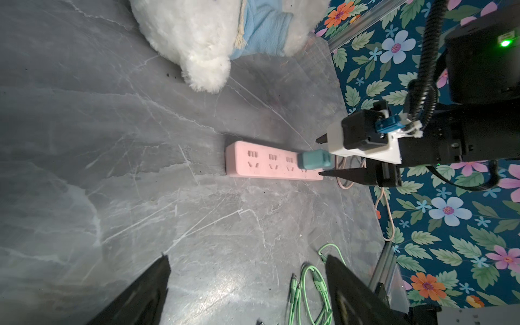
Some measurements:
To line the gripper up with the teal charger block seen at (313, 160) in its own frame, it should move 10.5 cm to the right and 4.6 cm down.
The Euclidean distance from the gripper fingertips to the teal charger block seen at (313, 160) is 24.2 cm.
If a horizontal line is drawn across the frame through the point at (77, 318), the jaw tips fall above it.
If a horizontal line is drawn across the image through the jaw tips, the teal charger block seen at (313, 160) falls above it.
